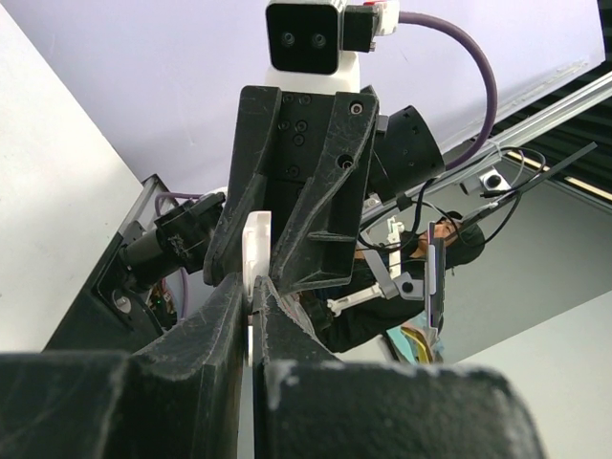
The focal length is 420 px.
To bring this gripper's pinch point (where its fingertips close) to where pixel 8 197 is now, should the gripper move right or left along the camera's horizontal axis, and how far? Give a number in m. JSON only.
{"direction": "left", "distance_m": 0.276}

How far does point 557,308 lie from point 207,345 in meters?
3.04

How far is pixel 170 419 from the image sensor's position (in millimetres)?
47

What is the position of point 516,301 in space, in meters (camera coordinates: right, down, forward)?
(1.338, 0.463, 2.770)

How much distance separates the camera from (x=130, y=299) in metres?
0.48

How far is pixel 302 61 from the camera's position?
0.25 m

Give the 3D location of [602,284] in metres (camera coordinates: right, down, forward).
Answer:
(1.801, 0.337, 2.689)

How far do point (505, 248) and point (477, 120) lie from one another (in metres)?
2.43

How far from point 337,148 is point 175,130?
623 mm

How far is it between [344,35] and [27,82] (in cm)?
49.9

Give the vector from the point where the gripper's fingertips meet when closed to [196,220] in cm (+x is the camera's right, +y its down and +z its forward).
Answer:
(-10.9, -2.9, 32.9)

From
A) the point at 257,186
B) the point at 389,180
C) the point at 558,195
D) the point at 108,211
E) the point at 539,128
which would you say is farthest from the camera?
the point at 558,195

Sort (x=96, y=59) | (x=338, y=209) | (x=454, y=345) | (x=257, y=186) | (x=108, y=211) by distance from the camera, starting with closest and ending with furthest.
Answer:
(x=257, y=186)
(x=338, y=209)
(x=108, y=211)
(x=96, y=59)
(x=454, y=345)

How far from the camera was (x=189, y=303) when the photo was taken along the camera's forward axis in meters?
0.65

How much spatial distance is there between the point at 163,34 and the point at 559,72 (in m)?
0.80

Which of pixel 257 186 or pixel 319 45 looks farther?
pixel 319 45

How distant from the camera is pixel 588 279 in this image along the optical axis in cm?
274.1

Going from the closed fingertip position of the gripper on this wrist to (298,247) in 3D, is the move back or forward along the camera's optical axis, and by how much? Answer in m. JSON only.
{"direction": "forward", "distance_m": 0.031}

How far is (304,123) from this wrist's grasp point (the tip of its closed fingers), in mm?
120

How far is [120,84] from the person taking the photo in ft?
2.31

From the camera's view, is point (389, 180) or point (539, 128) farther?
point (539, 128)

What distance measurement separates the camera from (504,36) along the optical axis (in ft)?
2.77

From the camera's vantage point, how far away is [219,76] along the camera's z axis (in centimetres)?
72.7

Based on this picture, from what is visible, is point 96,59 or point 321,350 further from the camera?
point 96,59

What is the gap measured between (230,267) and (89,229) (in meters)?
0.39

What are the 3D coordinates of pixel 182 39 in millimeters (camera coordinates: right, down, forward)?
(-213, -325, 692)

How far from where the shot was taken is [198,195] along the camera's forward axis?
0.79 metres
